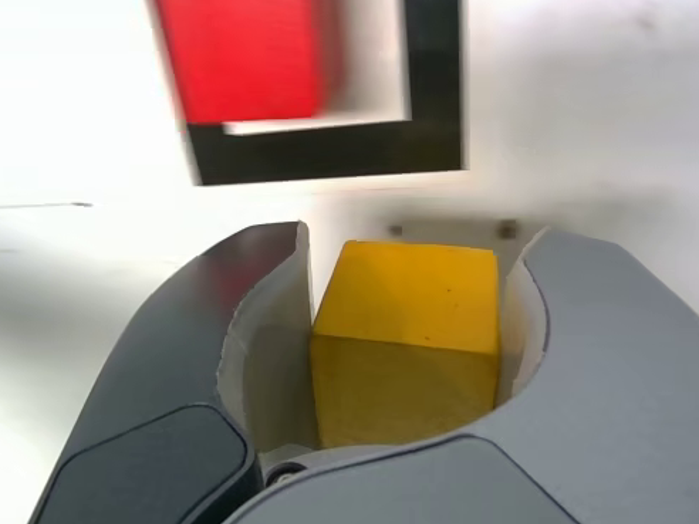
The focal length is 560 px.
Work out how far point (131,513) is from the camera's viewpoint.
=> About 6.1 cm.
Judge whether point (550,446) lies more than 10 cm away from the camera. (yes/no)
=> No.
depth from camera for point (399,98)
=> About 17.7 cm.
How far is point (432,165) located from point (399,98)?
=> About 2.4 cm.
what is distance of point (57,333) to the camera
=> About 25.5 cm.
